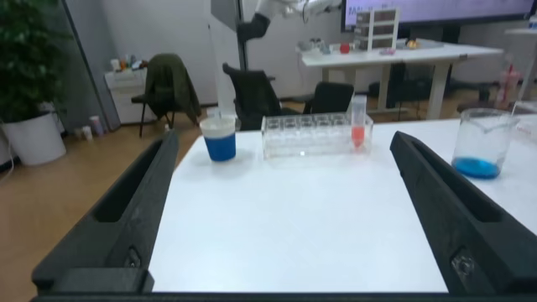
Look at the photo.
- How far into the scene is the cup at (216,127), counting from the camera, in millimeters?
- 608 millimeters.
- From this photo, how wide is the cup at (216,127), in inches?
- 2.5 inches.
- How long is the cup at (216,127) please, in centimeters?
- 9.8 centimeters.
